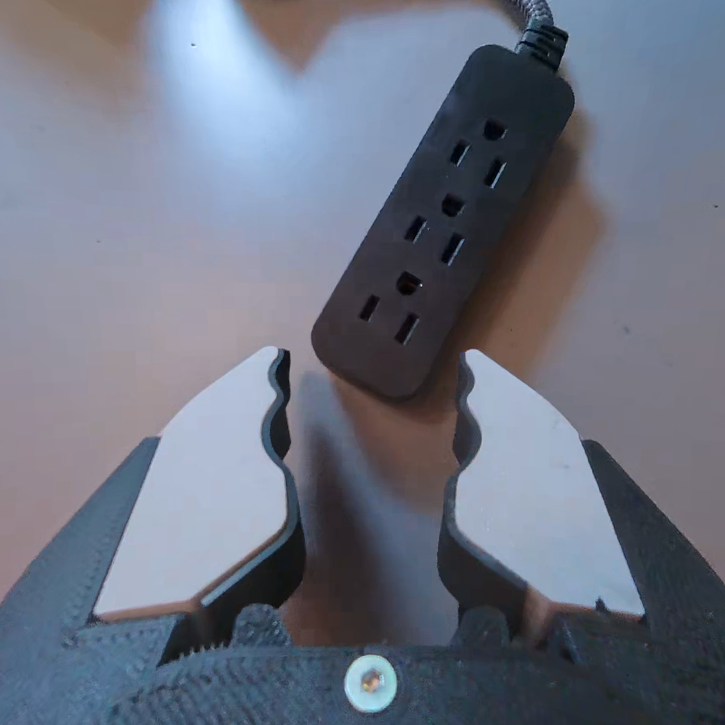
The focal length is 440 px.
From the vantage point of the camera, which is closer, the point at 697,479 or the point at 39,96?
the point at 697,479

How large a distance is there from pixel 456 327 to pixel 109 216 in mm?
140

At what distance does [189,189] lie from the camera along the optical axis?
17.6 cm

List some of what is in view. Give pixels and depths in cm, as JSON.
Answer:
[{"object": "black power strip", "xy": [445, 224], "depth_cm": 13.9}]

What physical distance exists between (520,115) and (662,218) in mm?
66

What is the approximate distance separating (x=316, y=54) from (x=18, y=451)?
190 mm

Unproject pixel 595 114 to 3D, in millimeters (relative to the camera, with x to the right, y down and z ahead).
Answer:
(89, -93, 168)

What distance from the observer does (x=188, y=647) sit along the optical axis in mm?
61

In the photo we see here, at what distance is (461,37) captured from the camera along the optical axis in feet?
0.584

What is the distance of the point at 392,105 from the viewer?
0.175 metres

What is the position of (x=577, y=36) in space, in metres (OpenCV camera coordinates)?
(0.084, -0.125, 0.174)

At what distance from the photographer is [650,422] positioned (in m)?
0.147

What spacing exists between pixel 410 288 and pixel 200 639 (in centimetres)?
10.7

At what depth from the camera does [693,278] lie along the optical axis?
0.506 ft

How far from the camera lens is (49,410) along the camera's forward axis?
164 mm

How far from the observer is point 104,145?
182 mm

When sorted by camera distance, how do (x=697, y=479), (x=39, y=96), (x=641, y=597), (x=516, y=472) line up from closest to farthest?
(x=641, y=597) < (x=516, y=472) < (x=697, y=479) < (x=39, y=96)

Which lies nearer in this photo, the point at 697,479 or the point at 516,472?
the point at 516,472
